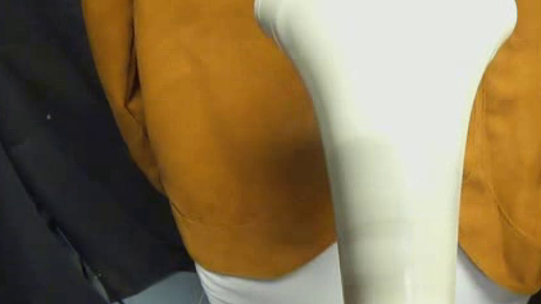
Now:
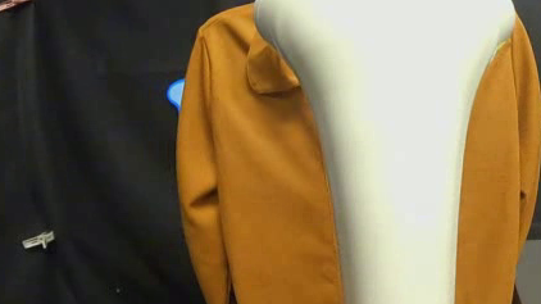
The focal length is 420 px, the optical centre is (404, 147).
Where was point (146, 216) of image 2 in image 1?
[82, 11]
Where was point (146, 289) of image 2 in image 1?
[78, 111]
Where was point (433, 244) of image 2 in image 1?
moved
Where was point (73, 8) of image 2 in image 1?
out of view
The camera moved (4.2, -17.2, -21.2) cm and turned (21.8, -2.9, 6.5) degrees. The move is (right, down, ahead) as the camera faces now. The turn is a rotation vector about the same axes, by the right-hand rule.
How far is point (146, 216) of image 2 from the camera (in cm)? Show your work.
Match in image 1: (82, 11)
Lens distortion: too large to triangulate
Estimated depth ~ 84.2 cm
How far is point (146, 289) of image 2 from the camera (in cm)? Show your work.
Match in image 1: (78, 111)
Lens distortion: too large to triangulate
Estimated depth ~ 88.0 cm
